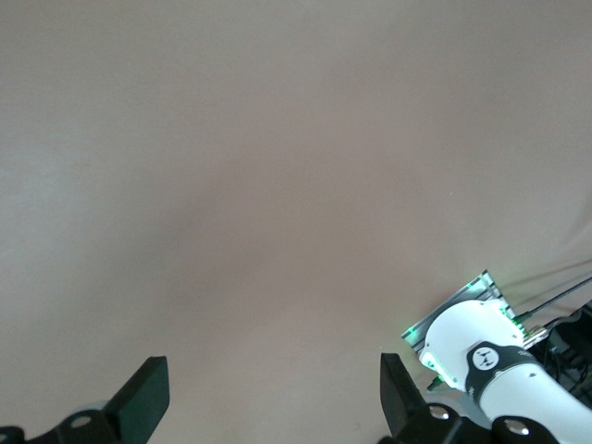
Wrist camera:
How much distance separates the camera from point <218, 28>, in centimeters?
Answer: Seen from the camera, point <218, 28> lies at a depth of 39.5 cm.
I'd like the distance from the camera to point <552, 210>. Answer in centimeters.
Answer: The estimated depth of point <552, 210> from the camera is 61.9 cm.
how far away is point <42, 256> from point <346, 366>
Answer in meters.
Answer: The distance of point <346, 366> from point <42, 256> is about 0.514 m.
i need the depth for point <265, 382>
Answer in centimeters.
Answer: Point <265, 382> has a depth from the camera of 63.0 cm.
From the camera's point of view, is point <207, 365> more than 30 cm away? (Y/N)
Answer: Y
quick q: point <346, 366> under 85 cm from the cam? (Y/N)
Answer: Y
